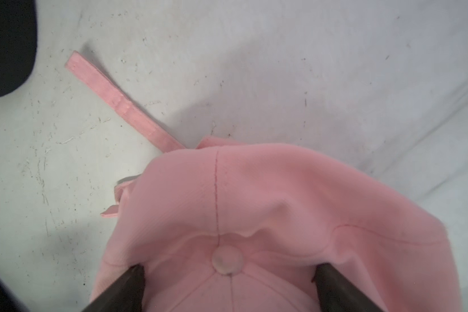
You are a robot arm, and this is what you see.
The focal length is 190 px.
Operator: To get the tool pointing straight at the pink strap at pixel (83, 69), which way do I go and by how much?
A. right: 13.3 centimeters / up: 8.4 centimeters
B. left: 13.3 centimeters / down: 8.4 centimeters
C. left: 13.3 centimeters / up: 8.4 centimeters
D. right: 13.3 centimeters / down: 8.4 centimeters
Robot: C.
Operator: alignment move for the black fabric at pixel (4, 57)?
A. right: 21.1 centimeters / up: 9.4 centimeters
B. right: 21.1 centimeters / down: 9.4 centimeters
C. left: 21.1 centimeters / up: 9.4 centimeters
D. left: 21.1 centimeters / down: 9.4 centimeters
Robot: C.
Operator: How far into the scene is the black fabric at pixel (4, 57), counting from the camera?
A. 63.5 centimeters
B. 17.6 centimeters
C. 33.5 centimeters
Robot: B.
